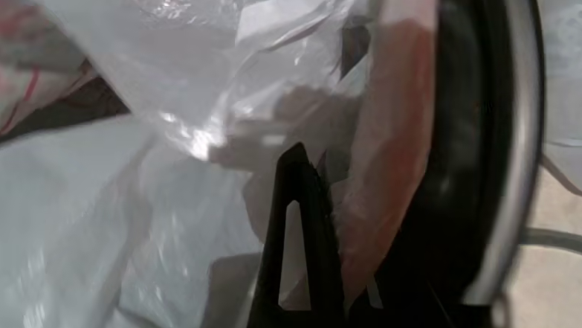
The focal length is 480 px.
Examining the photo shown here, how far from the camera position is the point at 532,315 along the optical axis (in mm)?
349

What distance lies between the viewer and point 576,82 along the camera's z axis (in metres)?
0.311

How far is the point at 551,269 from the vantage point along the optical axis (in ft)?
1.155

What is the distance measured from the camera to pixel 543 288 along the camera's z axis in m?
0.351

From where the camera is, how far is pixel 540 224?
1.171 ft

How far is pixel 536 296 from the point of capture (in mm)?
351
